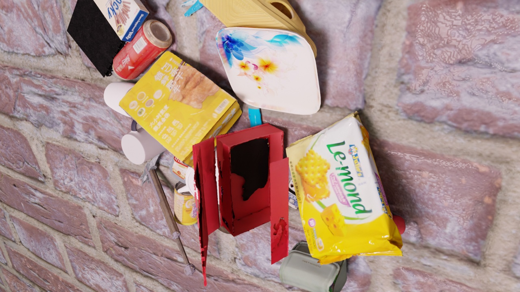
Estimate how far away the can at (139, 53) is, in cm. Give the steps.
Edge pixels: (116, 74), (166, 25)
True size ≈ 15.5 cm
Apparent size = √((166 - 116)² + (74 - 25)²) = 70 px
Focal length ≈ 370 px
Distance from the camera = focal length × true size / apparent size = 370 × 15.5 / 70 = 81.9 cm
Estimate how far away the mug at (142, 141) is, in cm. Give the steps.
Edge pixels: (133, 120), (165, 150)
True size ≈ 10.9 cm
Apparent size = √((165 - 133)² + (150 - 120)²) = 44 px
Distance from the camera = focal length × true size / apparent size = 370 × 10.9 / 44 = 91.7 cm
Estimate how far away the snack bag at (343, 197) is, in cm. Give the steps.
Edge pixels: (351, 113), (397, 255)
True size ≈ 26.4 cm
Apparent size = √((397 - 351)² + (255 - 113)²) = 149 px
Distance from the camera = focal length × true size / apparent size = 370 × 26.4 / 149 = 65.6 cm
